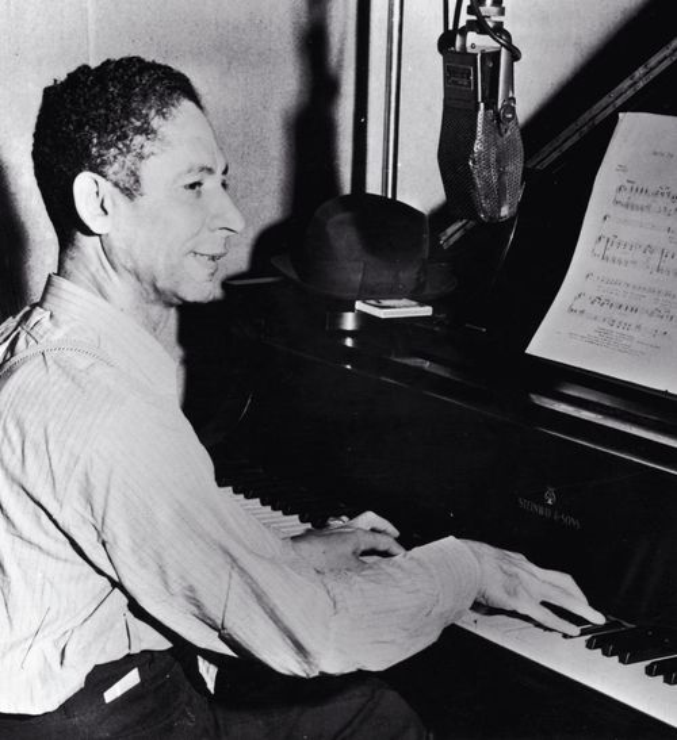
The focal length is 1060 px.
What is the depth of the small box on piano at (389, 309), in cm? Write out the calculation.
Edges: (355, 308), (433, 308)
True size ≈ 15.2 cm
Size in pixels = 433 − 355 = 78 px
Distance from the camera = focal length × true size / size in pixels = 1060 × 15.2 / 78 = 206.6 cm
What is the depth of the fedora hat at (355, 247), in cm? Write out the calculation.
Edges: (277, 265), (449, 265)
True size ≈ 34.3 cm
Size in pixels = 449 − 277 = 172 px
Distance from the camera = focal length × true size / size in pixels = 1060 × 34.3 / 172 = 211.4 cm
